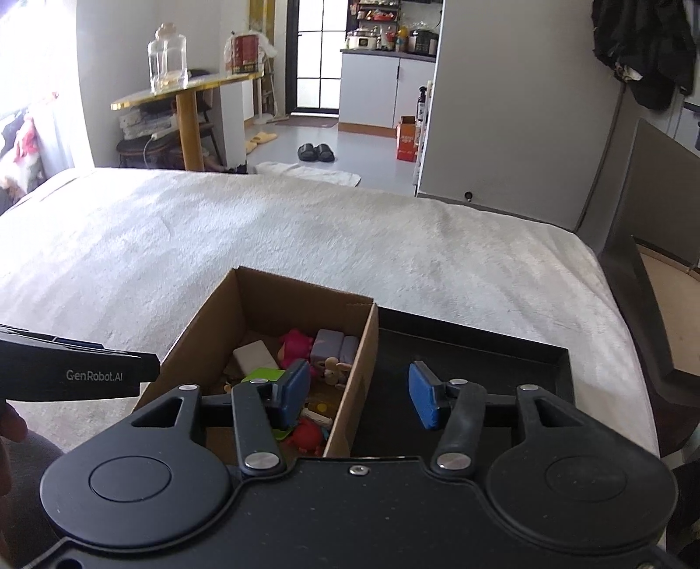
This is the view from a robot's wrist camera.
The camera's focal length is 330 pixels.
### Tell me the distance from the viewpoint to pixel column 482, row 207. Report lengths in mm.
Roughly 1550 millimeters

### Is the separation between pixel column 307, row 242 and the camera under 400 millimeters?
No

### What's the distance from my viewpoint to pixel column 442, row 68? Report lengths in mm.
Roughly 1156 millimeters

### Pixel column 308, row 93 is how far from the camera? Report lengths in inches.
Roughly 108.5 inches

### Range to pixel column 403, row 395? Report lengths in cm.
Roughly 32.5 centimeters

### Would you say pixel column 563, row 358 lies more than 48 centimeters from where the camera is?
No

